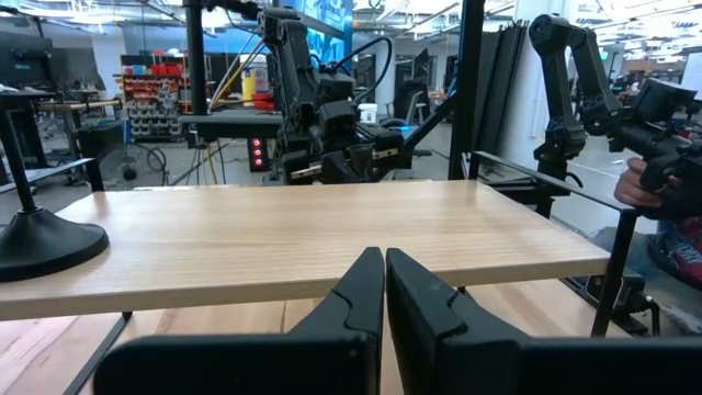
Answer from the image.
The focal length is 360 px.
How far off is the surface at x=323, y=149 from the surface at x=88, y=360?
38.6 cm.
Guess how far the surface at x=139, y=329 is from the lens.
40.1 cm.
The surface at x=520, y=248 — depth?
30.2 cm.
Estimate the distance from the camera to the surface at x=579, y=329.
42.2 cm.
What's the spatial distance between the surface at x=139, y=329 and the surface at x=430, y=316?
44.1 cm.
